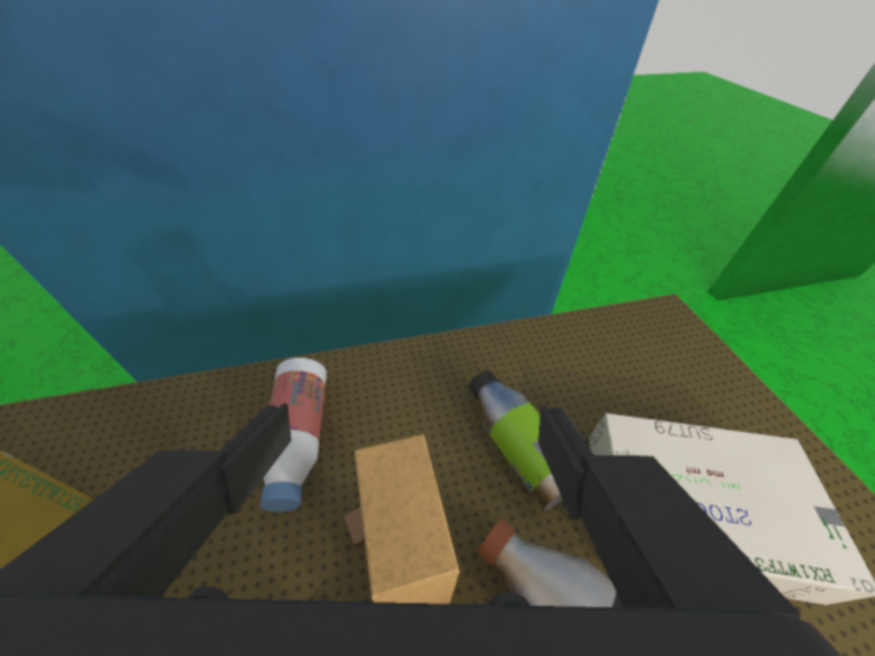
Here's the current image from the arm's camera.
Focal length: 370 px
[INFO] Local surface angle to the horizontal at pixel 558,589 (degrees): 26°
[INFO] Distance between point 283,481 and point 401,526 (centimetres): 20 centimetres
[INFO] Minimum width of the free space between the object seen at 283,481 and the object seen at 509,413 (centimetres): 14 centimetres
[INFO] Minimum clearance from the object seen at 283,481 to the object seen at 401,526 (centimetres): 8 centimetres
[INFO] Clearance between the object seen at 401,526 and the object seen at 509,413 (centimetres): 9 centimetres
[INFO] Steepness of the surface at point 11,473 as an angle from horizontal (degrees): 90°
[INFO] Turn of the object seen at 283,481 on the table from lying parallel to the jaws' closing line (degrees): 82°
